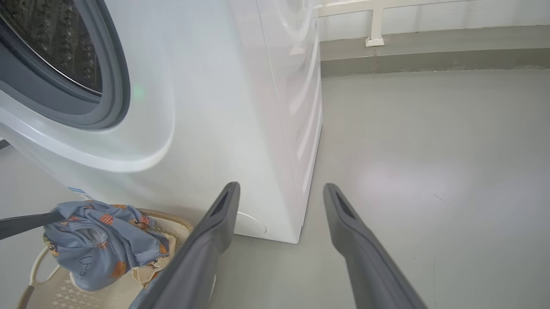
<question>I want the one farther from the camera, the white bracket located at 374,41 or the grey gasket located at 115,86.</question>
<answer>The white bracket</answer>
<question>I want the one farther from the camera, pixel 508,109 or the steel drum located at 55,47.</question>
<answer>Pixel 508,109</answer>
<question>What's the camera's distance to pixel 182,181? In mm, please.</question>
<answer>329mm</answer>
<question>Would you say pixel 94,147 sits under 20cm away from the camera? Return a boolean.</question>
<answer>False</answer>
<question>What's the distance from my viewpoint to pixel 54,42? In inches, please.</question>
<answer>13.8in</answer>
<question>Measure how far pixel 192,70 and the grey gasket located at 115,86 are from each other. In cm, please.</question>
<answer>12.4cm</answer>
